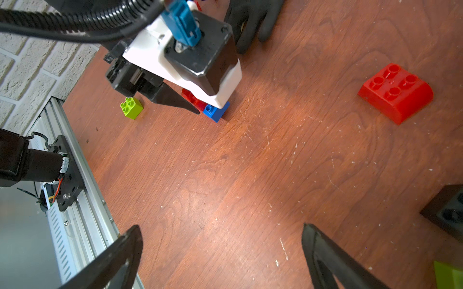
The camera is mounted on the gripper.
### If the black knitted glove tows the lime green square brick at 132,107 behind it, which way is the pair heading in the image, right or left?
right

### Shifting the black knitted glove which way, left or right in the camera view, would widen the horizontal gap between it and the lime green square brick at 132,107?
right

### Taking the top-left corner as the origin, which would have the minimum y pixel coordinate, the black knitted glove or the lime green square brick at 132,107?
the black knitted glove

